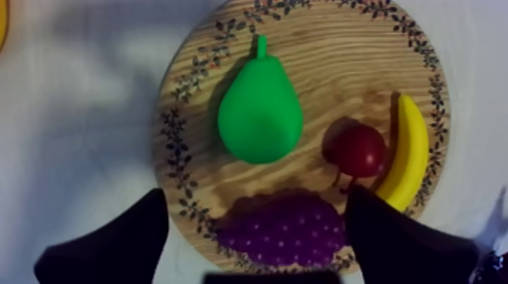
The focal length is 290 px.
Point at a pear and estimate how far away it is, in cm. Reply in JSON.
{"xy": [260, 110], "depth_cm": 22.6}
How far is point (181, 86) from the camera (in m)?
0.245
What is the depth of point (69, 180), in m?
0.252
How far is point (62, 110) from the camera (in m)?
0.236
